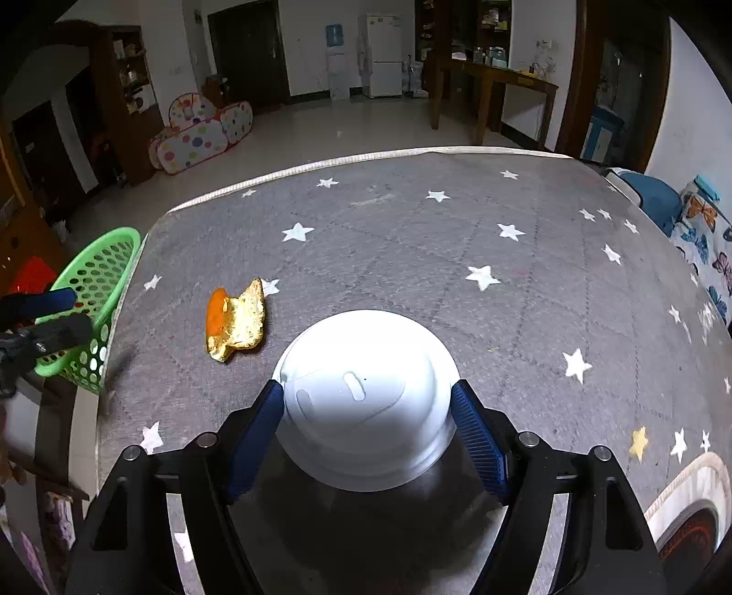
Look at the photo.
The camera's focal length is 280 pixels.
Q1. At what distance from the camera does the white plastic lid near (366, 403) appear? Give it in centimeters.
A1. The camera is 10.8 centimeters from the white plastic lid near (366, 403).

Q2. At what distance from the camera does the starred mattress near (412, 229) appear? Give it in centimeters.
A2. The camera is 22.0 centimeters from the starred mattress near (412, 229).

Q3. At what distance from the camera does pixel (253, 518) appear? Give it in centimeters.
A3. The camera is 10.1 centimeters from pixel (253, 518).

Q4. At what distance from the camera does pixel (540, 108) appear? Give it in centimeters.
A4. The camera is 168.5 centimeters from pixel (540, 108).

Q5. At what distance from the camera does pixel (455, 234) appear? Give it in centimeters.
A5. The camera is 21.5 centimeters from pixel (455, 234).

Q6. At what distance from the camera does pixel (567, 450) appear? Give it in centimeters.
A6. The camera is 11.1 centimeters from pixel (567, 450).

